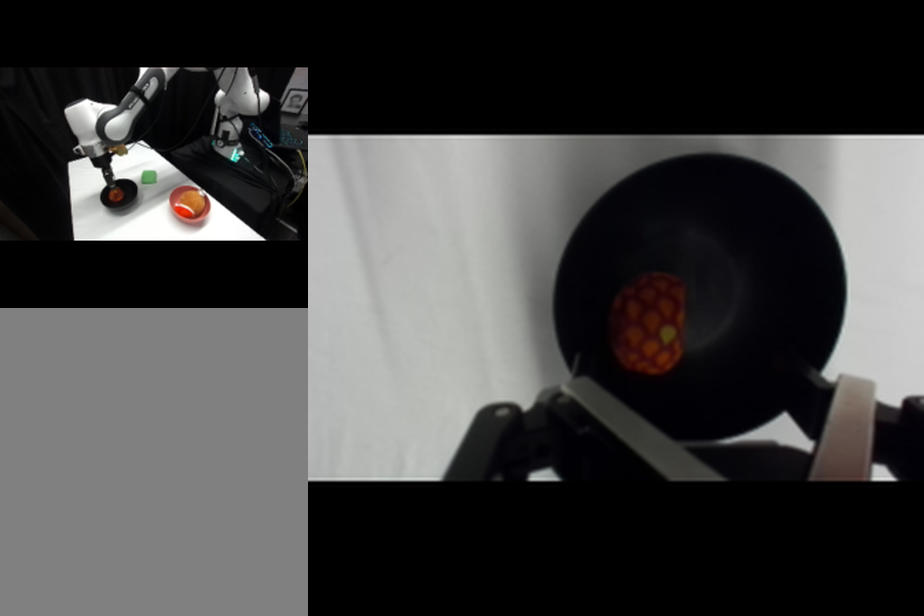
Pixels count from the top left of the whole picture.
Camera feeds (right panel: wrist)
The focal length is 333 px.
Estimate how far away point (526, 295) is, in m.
0.25
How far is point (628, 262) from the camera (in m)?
0.24
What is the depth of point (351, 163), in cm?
22.3
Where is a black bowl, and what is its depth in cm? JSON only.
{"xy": [708, 295], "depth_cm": 25.2}
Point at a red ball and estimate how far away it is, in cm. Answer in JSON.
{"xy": [647, 325], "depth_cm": 23.7}
